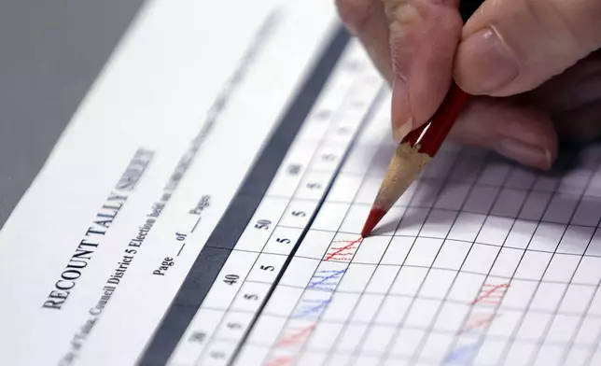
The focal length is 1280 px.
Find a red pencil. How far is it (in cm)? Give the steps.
Pixel: (415, 154)
Endpoints: (361, 234), (462, 91)
Span in the image = sqrt((462 - 361)**2 + (234 - 91)**2) = 175 px
Actual span ~ 4.0 cm
Distance from the camera = focal length * actual span / span in the image = 1280 * 4.0 / 175 = 29.3 cm
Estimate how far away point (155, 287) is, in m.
0.28
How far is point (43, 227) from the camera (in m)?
0.30
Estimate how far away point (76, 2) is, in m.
0.39
